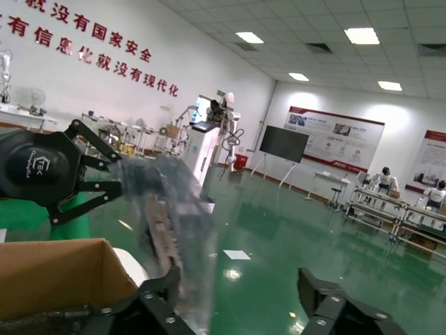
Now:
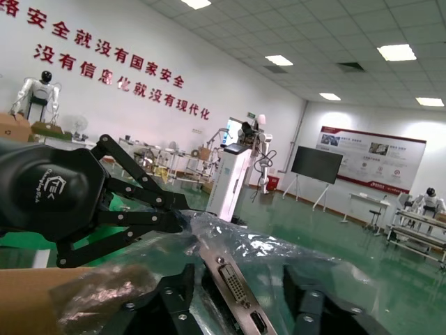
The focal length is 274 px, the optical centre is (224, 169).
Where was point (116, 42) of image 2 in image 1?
[74, 9]
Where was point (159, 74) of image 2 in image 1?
[125, 46]
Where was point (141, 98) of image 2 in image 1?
[105, 71]
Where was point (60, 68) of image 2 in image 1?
[11, 33]
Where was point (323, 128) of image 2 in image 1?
[291, 108]
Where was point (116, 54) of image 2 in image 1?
[75, 21]
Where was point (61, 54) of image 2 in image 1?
[11, 16]
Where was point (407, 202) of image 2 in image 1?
[365, 180]
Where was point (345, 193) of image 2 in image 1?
[310, 172]
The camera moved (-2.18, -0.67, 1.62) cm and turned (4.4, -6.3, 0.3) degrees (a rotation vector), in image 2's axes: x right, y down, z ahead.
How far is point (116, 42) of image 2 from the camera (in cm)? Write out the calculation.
Same point in image 1: (74, 9)
Lens distortion: small
With the camera's turn undone = (74, 9) rotated by (-4.4, 6.3, -0.3) degrees = (115, 44)
Disparity in y = 44 − 42 = 2 px, too small to triangulate
Depth ≈ 528.1 cm
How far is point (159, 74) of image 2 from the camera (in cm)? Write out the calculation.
Same point in image 1: (125, 46)
Lens distortion: small
With the camera's turn undone = (125, 46) rotated by (-4.4, 6.3, -0.3) degrees = (160, 74)
Disparity in x = 160 − 159 = 1 px, too small to triangulate
Depth ≈ 585.4 cm
